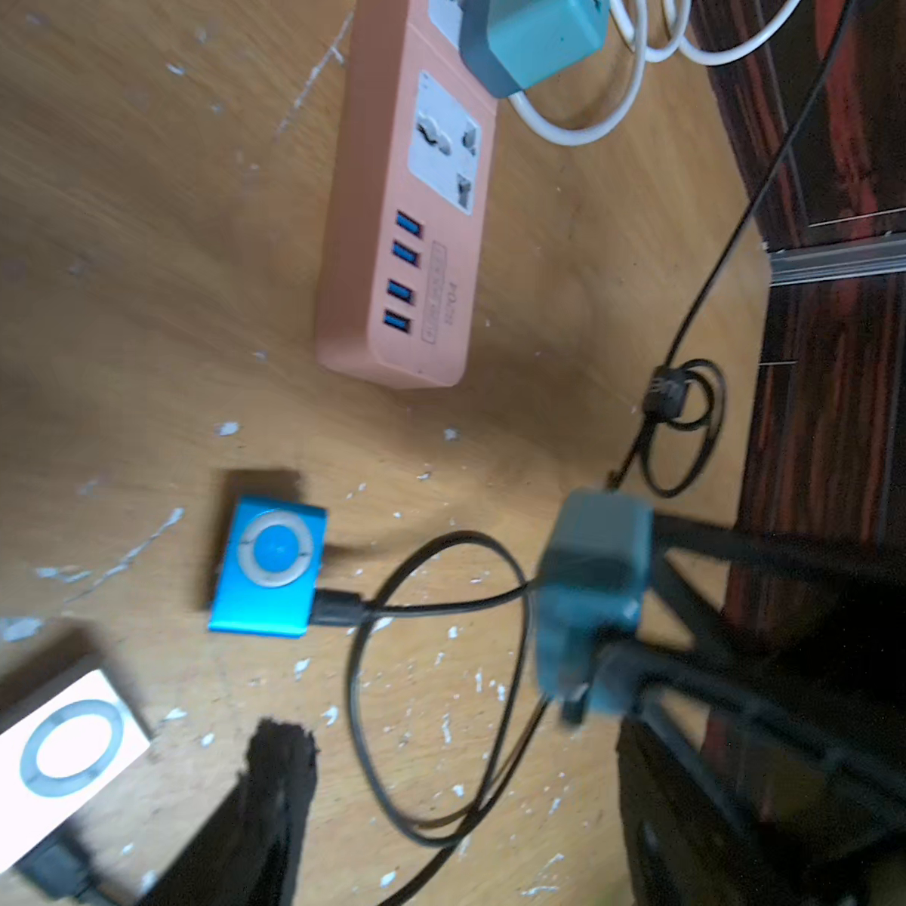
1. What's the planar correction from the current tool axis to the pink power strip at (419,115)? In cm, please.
1.2 left / 10.8 up
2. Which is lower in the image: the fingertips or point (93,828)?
Point (93,828).
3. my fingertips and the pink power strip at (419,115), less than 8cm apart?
No.
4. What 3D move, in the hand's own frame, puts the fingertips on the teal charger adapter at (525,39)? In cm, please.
2.4 right / 12.9 up / 15.1 forward
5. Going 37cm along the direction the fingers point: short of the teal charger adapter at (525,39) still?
No.
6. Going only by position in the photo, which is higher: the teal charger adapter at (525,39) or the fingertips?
The teal charger adapter at (525,39).
